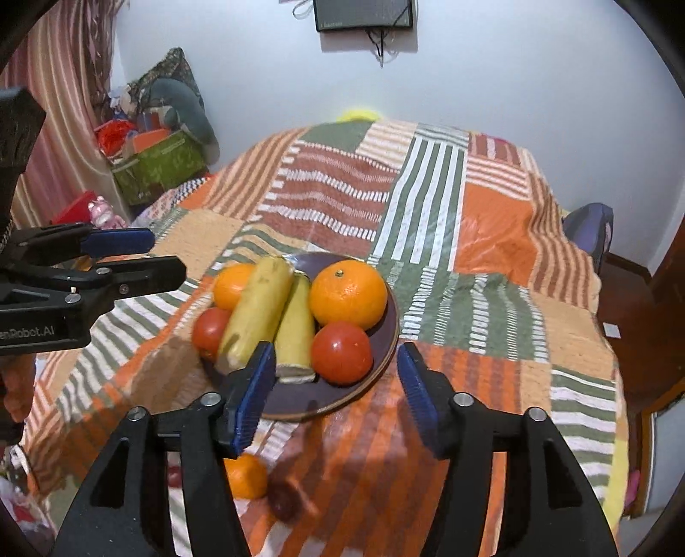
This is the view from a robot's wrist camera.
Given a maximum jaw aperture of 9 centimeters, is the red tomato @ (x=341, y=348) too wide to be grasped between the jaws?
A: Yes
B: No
B

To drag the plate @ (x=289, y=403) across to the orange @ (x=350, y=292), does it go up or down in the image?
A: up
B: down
A

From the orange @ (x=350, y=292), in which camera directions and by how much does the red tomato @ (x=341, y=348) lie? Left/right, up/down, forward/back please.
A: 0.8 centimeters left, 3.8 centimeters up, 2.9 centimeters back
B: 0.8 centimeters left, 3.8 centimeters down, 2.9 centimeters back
B

